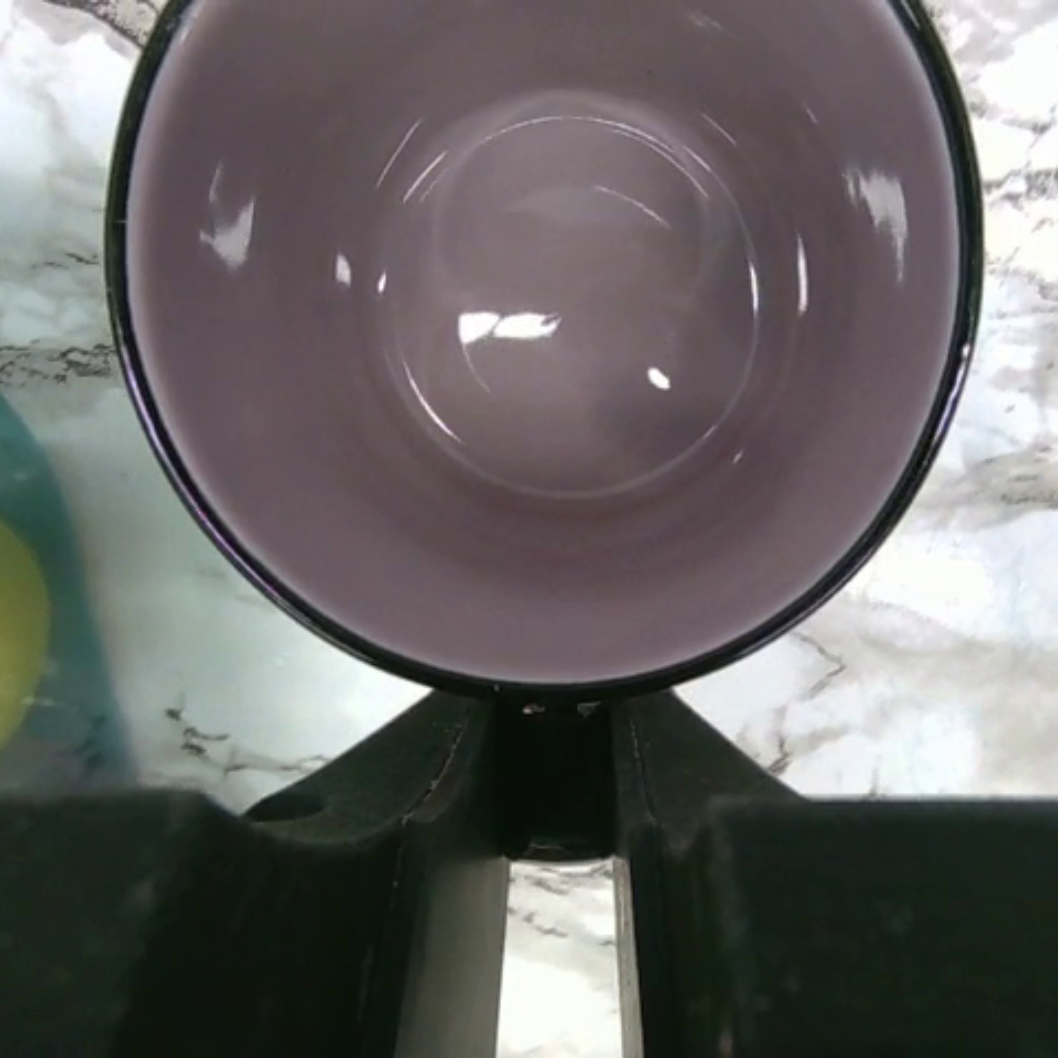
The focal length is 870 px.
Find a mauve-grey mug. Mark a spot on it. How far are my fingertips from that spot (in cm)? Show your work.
Where the fingertips would meet: pixel (563, 648), depth ~ 14.9 cm
Mauve-grey mug: pixel (547, 320), depth ~ 14.4 cm
Forward = object depth - fingertip depth = 14.4 - 14.9 = -0.5 cm
Right of the fingertips ~ -0.3 cm
Down from the fingertips ~ -5.5 cm
Straight-line distance = sqrt(forward**2 + right**2 + down**2) = sqrt((-0.5)**2 + (-0.3)**2 + (-5.5)**2) = 5.5 cm
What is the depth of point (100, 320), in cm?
17.7
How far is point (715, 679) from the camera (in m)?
0.20
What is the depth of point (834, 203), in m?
0.11
